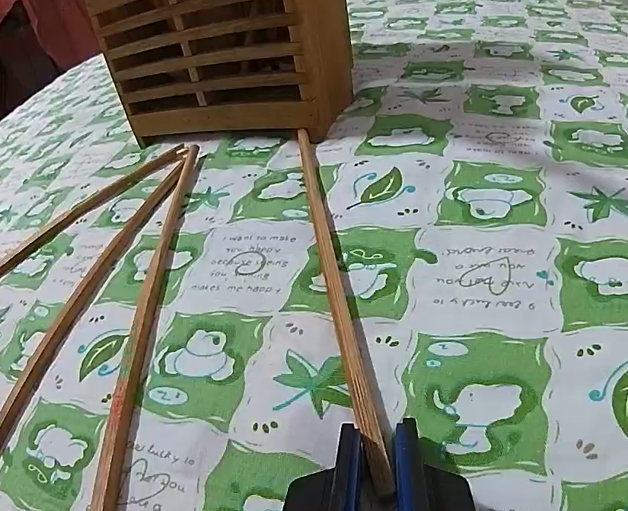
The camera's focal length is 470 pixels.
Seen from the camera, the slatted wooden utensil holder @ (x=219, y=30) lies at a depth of 23cm.
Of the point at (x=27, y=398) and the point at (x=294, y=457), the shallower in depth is the point at (x=294, y=457).
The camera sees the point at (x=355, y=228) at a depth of 19cm.
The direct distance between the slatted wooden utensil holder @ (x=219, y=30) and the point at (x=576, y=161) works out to 19cm.
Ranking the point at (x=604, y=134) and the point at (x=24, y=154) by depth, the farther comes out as the point at (x=24, y=154).
